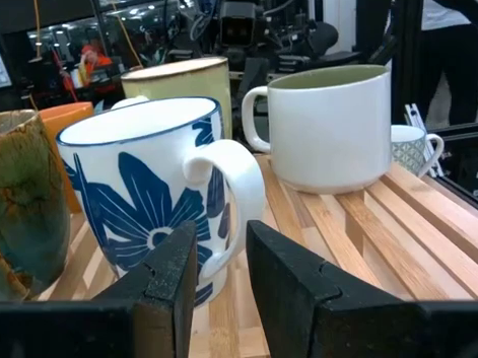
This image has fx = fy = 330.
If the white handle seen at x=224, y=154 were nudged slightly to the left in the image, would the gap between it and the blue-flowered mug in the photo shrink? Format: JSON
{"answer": "yes"}
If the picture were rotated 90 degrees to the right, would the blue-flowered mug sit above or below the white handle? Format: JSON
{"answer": "above"}
